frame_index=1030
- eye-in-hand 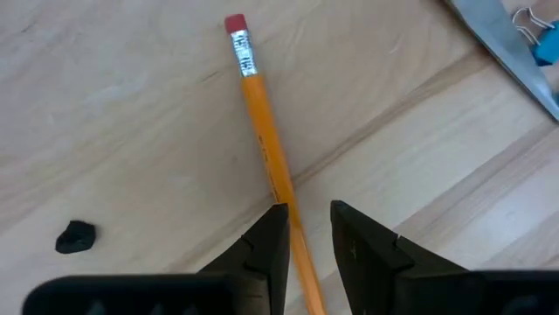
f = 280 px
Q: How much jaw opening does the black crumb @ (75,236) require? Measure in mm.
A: 13 mm
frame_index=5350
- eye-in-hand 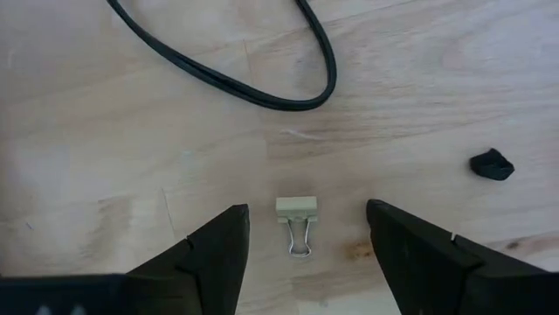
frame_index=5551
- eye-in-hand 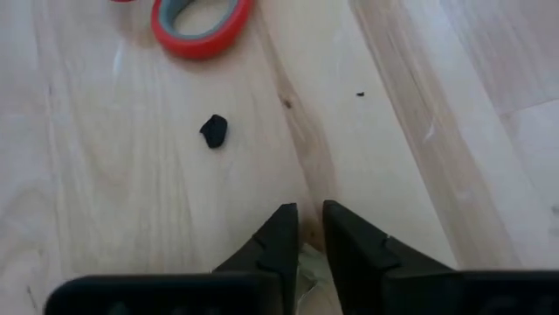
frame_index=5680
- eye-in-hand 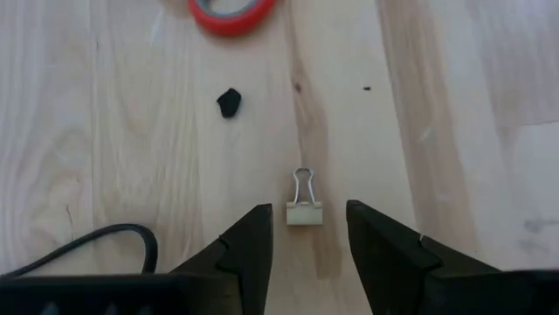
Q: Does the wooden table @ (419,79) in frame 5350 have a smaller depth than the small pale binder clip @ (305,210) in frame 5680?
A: yes
